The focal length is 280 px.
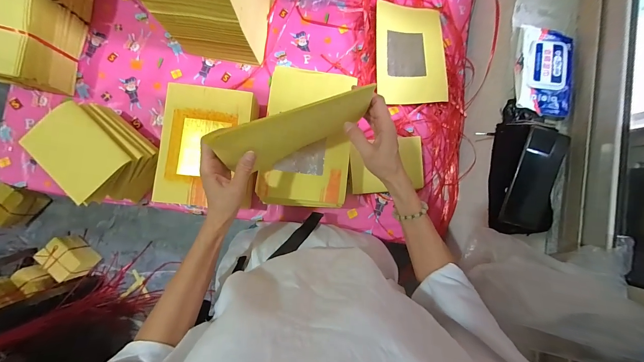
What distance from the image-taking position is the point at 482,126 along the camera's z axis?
565 mm

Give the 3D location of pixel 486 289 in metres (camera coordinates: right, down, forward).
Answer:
(0.247, 0.163, 0.412)

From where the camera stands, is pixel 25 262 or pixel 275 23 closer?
pixel 275 23

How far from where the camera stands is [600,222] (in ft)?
1.35

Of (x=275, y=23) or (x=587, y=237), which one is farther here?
(x=275, y=23)

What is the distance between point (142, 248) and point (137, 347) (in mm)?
1163

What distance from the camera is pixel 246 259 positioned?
0.47 metres

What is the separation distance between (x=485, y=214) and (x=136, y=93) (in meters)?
0.76

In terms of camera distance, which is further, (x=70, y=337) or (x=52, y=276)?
(x=52, y=276)

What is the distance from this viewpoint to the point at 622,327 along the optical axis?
304 mm

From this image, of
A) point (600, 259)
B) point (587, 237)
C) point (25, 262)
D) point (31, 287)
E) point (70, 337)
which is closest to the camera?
point (600, 259)

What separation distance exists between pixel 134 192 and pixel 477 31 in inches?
33.57

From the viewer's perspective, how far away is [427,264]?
1.336ft

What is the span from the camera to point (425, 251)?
16.04 inches

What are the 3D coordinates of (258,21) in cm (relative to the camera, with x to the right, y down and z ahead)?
(-13.5, -33.8, 58.1)

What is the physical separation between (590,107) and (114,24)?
0.94 m

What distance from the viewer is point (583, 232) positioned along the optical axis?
43.3 cm

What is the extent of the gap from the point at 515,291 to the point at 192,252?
0.44m

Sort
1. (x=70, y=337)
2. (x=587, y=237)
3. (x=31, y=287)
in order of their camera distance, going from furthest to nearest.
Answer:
(x=31, y=287) > (x=70, y=337) > (x=587, y=237)

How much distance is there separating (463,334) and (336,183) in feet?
0.93

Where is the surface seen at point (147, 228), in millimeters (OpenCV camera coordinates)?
(-831, 228, 1310)

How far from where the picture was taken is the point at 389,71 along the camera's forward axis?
24.48 inches

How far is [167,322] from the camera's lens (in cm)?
35.0
